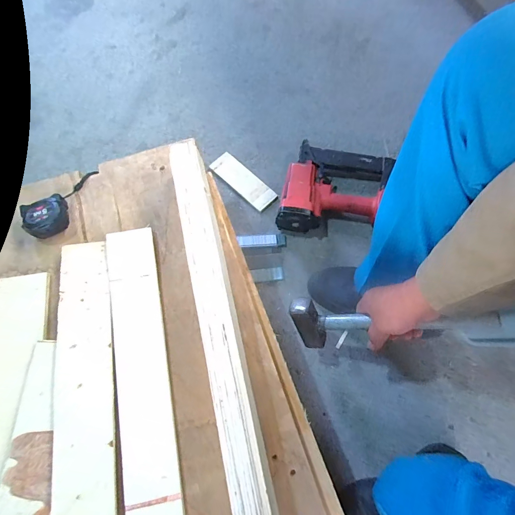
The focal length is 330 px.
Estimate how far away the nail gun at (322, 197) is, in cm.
74.7
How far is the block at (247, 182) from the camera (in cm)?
79.5
